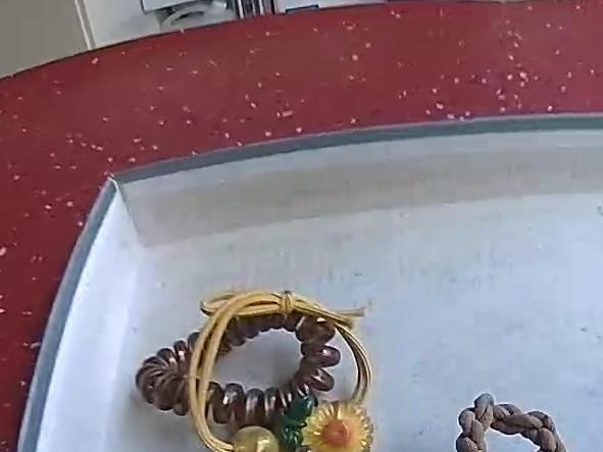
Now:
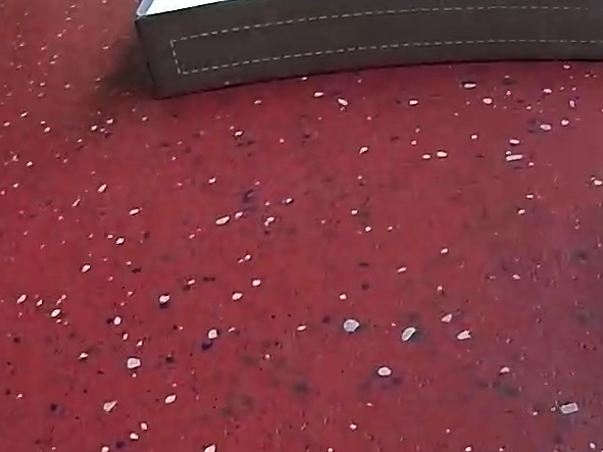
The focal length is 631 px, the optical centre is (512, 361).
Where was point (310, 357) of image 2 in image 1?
out of view
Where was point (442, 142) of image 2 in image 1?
out of view
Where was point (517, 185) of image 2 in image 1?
out of view
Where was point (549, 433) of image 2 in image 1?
out of view
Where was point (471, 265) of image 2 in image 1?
out of view
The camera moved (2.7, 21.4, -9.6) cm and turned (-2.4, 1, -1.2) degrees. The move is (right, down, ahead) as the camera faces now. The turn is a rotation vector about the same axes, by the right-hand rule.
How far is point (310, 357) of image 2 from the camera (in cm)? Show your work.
In image 1: out of view, so can't triangulate
Depth by eye ≈ 14.3 cm
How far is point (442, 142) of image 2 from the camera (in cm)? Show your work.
In image 1: out of view, so can't triangulate
Depth by eye ≈ 19.0 cm
